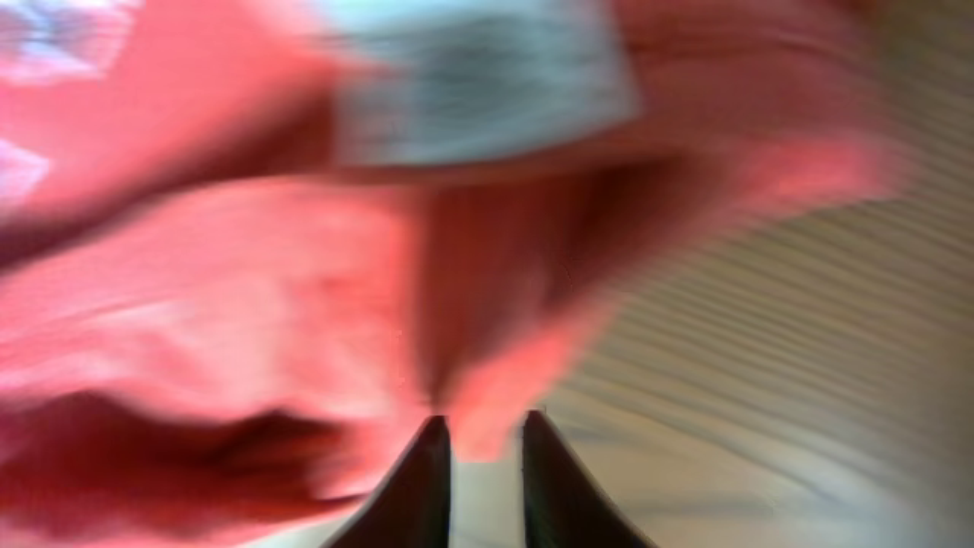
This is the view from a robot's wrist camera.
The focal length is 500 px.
**Question:** What is the distance between the camera and the fabric at column 268, row 299? I need it in millimetres.
**Answer:** I'd estimate 144 millimeters.

**Question:** Work out how much the end effector should move sideways and vertically to point at the white tag at column 506, row 82. I need it in millimetres.
**Answer:** Shift it 5 millimeters to the right and 63 millimeters up.

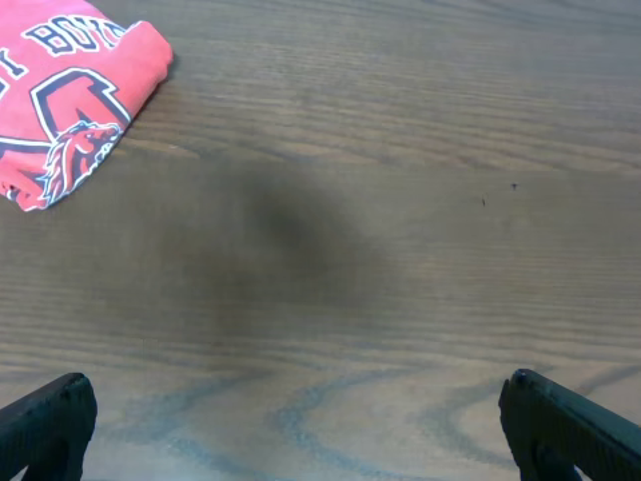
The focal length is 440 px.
**Question:** What is the distance between the camera and the fabric at column 19, row 80? I need it in millimetres.
**Answer:** I'd estimate 332 millimeters.

**Question:** Work out how much the end effector should move sideways and vertically to point at the fabric at column 19, row 80. I need it in millimetres.
**Answer:** Shift it 217 millimeters to the left and 38 millimeters up.

